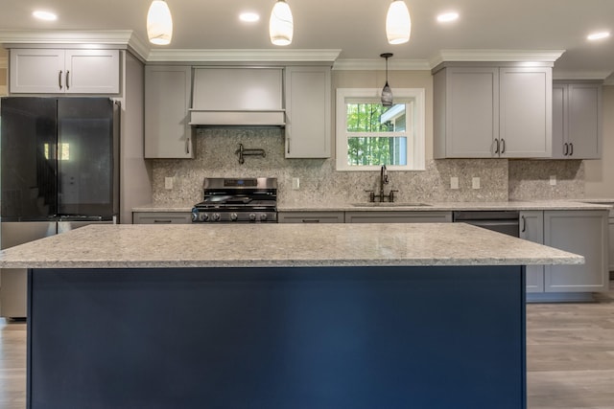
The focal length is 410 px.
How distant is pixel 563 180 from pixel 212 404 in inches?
187

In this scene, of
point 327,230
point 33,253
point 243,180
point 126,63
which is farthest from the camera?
point 243,180

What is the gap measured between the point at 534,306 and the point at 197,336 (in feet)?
11.0

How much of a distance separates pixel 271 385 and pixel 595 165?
5.06 m

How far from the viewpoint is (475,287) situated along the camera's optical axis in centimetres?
160

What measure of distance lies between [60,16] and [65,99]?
601 millimetres

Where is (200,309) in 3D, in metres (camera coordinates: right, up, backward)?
(-0.40, -0.40, -1.56)

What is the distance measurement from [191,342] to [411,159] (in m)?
3.40

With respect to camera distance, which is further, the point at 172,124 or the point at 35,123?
the point at 172,124

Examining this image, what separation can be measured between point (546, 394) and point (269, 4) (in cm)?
293

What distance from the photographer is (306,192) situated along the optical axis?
4.29 m

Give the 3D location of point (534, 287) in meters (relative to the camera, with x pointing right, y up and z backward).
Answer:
(2.07, -0.76, -3.76)

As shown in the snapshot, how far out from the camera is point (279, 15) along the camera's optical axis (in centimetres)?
155

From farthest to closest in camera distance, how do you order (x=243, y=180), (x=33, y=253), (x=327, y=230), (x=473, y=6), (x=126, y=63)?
1. (x=243, y=180)
2. (x=126, y=63)
3. (x=473, y=6)
4. (x=327, y=230)
5. (x=33, y=253)

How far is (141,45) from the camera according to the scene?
3623mm

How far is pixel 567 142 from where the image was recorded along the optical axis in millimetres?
4562

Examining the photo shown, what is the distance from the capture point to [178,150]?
394 centimetres

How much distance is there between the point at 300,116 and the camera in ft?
12.9

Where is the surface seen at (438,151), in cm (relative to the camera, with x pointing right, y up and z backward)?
(134, 54, -420)

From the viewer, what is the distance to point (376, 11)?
118 inches

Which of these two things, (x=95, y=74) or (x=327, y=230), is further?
(x=95, y=74)

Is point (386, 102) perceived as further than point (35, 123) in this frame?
Yes

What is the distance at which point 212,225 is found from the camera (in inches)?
90.0
